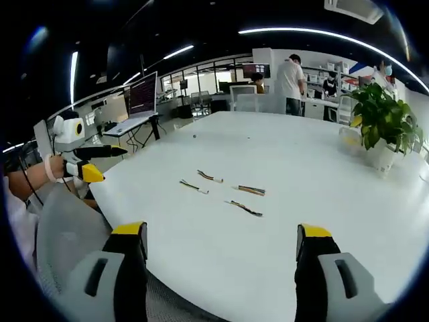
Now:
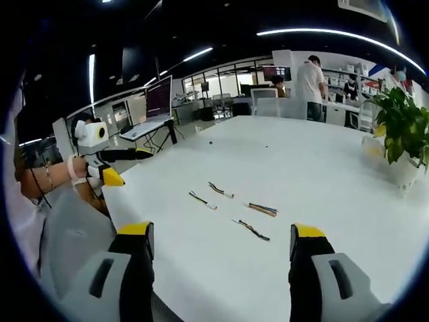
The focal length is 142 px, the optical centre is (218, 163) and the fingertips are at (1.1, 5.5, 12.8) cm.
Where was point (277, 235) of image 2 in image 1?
[269, 212]
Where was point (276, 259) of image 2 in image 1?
[270, 235]
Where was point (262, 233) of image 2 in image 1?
[254, 210]
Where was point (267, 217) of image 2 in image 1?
[256, 197]
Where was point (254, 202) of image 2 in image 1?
[243, 185]
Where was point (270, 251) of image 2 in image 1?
[264, 226]
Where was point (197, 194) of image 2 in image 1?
[188, 182]
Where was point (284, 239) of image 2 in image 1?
[276, 216]
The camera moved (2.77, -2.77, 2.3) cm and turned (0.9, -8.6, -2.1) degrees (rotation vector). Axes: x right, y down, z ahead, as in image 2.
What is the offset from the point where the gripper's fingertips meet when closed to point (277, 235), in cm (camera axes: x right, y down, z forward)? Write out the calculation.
In image 1: (269, 212)
Lens distortion: too large to triangulate
Depth ≈ 22.7 cm
Right of the camera ≈ 11.1 cm
Down from the camera ≈ 13.5 cm
From the fingertips = (right, down, depth) - fingertips = (11.1, 13.5, 22.7) - (1.1, 5.5, 12.8) = (10.0, 8.0, 9.9) cm
Would the fingertips close on that exact spot? no
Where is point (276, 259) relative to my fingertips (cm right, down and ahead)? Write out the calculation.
In image 1: (270, 235)
Lens distortion: too large to triangulate
Depth ≈ 18.5 cm
Right of the camera ≈ 9.7 cm
Down from the camera ≈ 16.1 cm
From the fingertips = (right, down, depth) - fingertips = (9.7, 16.1, 18.5) - (1.1, 5.5, 12.8) = (8.6, 10.6, 5.7) cm
Would the fingertips close on that exact spot? no
